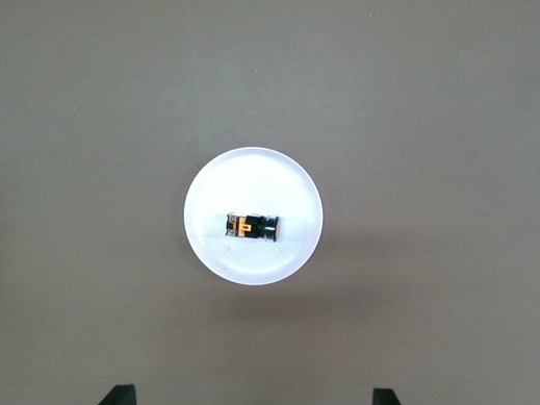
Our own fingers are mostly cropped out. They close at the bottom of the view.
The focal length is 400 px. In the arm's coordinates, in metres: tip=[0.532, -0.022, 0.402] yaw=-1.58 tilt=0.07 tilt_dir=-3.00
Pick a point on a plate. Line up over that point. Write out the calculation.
Plate: pixel (248, 181)
Where the gripper would land: (270, 241)
Offset right in the picture ≈ -0.030 m
Offset up in the picture ≈ 0.083 m
Picture right, in the arm's axes = (cos(yaw), sin(yaw)) = (cos(-1.58), sin(-1.58)) = (-0.009, -1.000)
Picture up, in the arm's axes = (-sin(yaw), cos(yaw)) = (1.000, -0.009)
Move = offset right × picture right + offset up × picture up = -0.030 × (-0.009, -1.000) + 0.083 × (1.000, -0.009) = (0.083, 0.029) m
New position = tip + move = (0.532, -0.022) + (0.083, 0.029) = (0.615, 0.007) m
Distance to move = √(0.083² + 0.029²) = 0.088 m
Already lined up (within 0.02 m)? 0.088 ≥ 0.02, so no
